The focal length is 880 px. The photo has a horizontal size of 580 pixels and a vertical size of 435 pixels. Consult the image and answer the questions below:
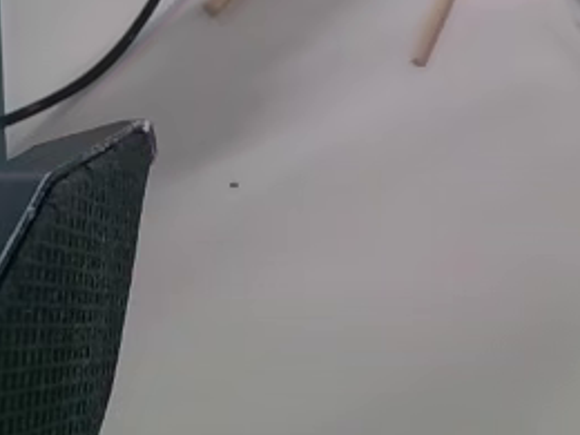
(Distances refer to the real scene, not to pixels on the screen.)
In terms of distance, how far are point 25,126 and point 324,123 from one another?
0.423 feet

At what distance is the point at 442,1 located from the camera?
1.273 feet

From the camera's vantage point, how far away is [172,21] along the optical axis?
1.324ft

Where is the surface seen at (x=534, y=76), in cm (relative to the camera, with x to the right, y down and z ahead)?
(10.0, -5.7, 35.2)

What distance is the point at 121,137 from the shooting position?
0.097 meters

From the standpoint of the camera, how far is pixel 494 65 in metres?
0.360

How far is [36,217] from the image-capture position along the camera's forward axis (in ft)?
0.240

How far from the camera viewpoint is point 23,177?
3.06 inches

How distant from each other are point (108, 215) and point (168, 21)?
1.082 ft

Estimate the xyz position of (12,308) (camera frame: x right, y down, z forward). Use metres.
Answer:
(-0.021, 0.007, 0.068)

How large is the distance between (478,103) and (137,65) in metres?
0.150

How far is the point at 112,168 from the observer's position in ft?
0.301

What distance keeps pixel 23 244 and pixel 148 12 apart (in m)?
0.350

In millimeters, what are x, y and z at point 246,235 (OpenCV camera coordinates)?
(-15, 6, 321)

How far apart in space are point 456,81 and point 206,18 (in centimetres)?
12.2

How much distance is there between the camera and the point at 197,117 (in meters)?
0.362

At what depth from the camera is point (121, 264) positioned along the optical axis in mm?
92
